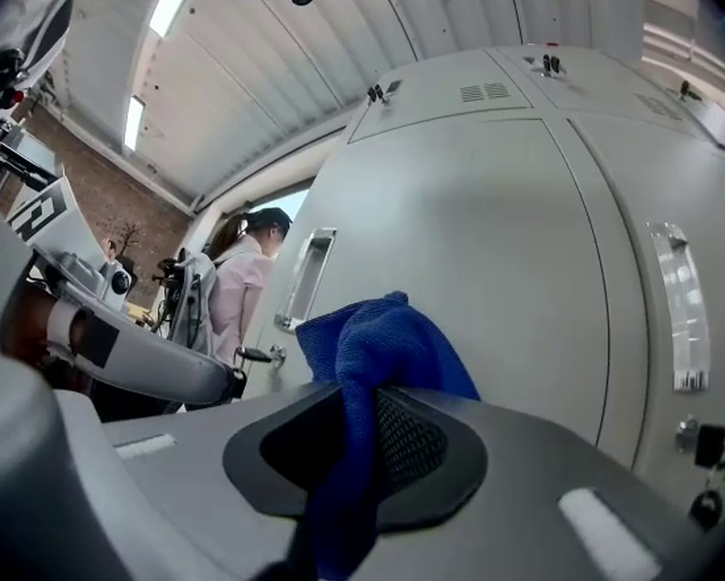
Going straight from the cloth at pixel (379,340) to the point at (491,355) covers 6.1 centimetres.
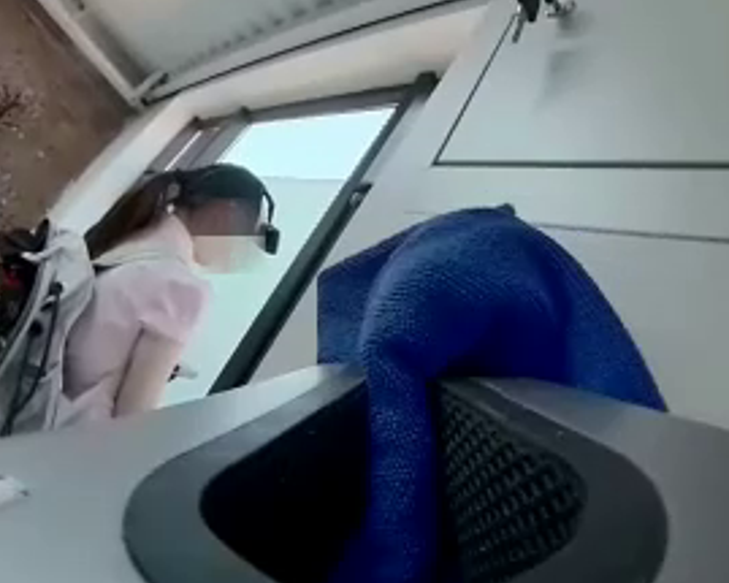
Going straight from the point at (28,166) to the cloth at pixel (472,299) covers 482.0 centimetres.
